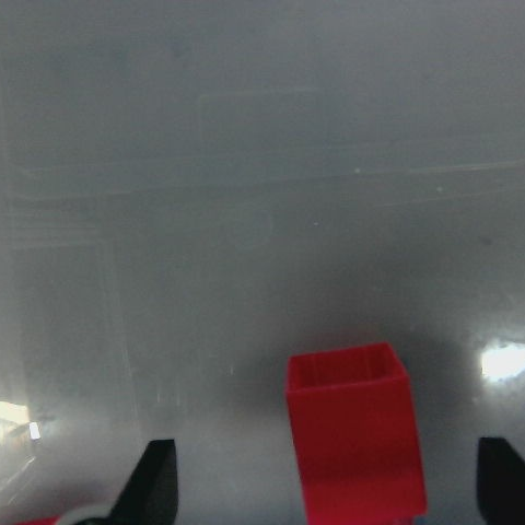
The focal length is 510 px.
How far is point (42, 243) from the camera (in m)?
0.159
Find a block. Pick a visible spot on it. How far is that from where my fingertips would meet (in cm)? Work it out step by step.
Where the fingertips would meet: at (329, 446), depth ≈ 16.0 cm
Block: at (352, 438), depth ≈ 12.4 cm
Ahead = object depth - fingertip depth = 12.4 - 16.0 = -3.6 cm
Right of the fingertips ≈ 0.3 cm
Down from the fingertips ≈ -1.5 cm
Straight-line distance = √(ahead² + right² + down²) = √((-3.6)² + 0.3² + (-1.5)²) = 3.9 cm
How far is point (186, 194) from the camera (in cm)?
15.7
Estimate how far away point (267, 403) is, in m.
0.164
